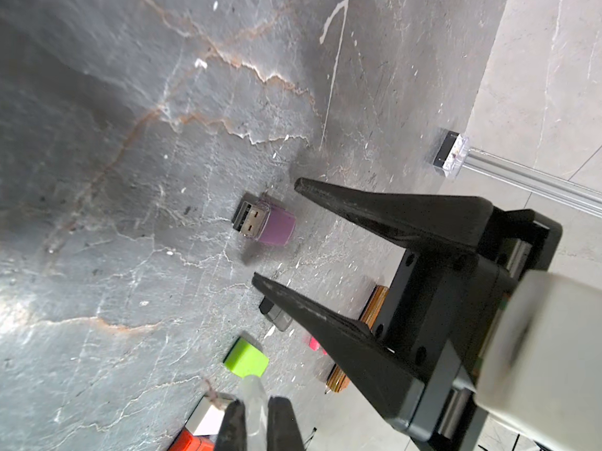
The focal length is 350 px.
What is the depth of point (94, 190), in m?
0.088
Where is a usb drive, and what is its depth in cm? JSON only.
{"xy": [261, 220], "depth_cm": 15.3}
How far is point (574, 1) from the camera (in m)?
0.480
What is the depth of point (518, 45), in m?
0.578
